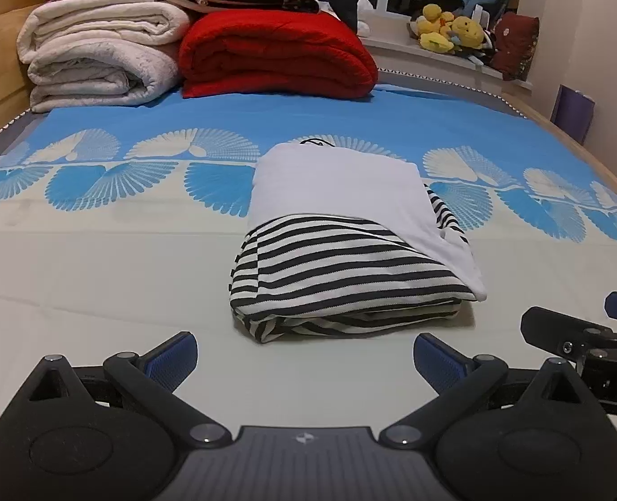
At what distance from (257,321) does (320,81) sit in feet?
2.696

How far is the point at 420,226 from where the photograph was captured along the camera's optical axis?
0.395 m

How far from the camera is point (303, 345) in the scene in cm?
33.0

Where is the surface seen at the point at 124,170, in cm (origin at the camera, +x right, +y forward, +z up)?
(-34.7, 55.1, 15.2)

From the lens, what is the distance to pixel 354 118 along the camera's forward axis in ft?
2.698

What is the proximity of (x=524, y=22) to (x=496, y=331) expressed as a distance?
1672 mm

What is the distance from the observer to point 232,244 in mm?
433

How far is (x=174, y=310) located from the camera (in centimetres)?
34.5

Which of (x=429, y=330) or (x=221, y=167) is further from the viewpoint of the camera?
(x=221, y=167)

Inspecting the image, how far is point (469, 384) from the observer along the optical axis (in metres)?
0.076

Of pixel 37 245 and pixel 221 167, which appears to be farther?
pixel 221 167

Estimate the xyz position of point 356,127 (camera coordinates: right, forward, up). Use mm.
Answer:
(119, 778, 304)

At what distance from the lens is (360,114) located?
0.855 metres

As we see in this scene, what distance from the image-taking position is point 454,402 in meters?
0.068

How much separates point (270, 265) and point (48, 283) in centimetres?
31.0

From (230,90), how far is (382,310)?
828 mm
